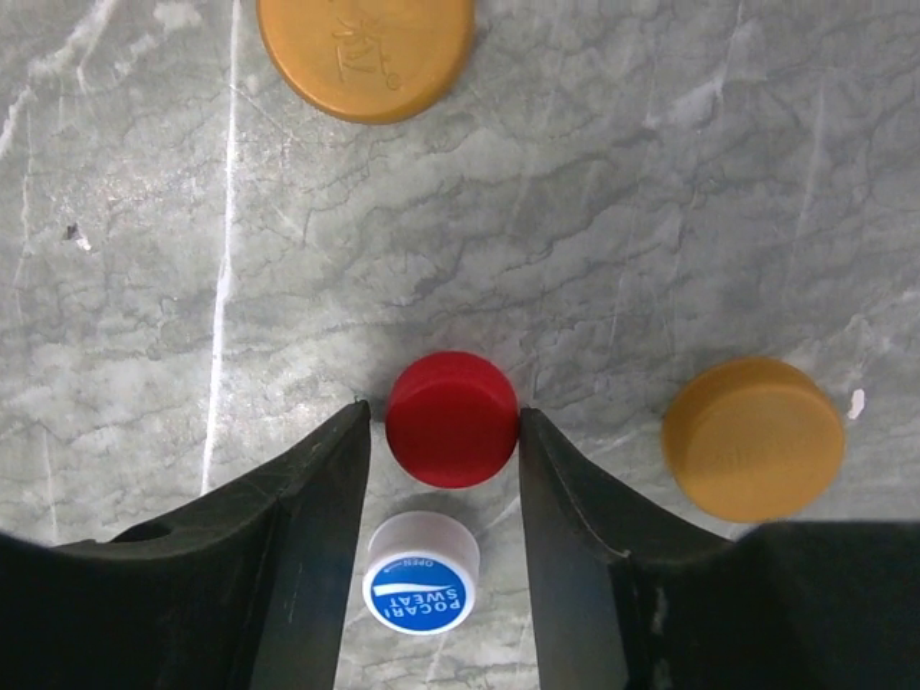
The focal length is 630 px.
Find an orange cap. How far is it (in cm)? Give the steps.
Position in the image: (367, 56)
Opposite edges: (273, 61), (465, 61)
Apparent size = 465 − 273 = 192 px
Physical size ≈ 3.6 cm
Distance = focal length × physical size / apparent size = 630 × 3.6 / 192 = 11.8 cm
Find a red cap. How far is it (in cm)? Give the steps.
Position in the image: (452, 406)
Opposite edges: (452, 352), (452, 488)
Apparent size = 488 − 352 = 136 px
Physical size ≈ 3.2 cm
Distance = focal length × physical size / apparent size = 630 × 3.2 / 136 = 14.8 cm
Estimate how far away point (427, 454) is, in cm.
14.3
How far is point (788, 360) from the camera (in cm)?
14.8
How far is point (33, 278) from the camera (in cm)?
14.5
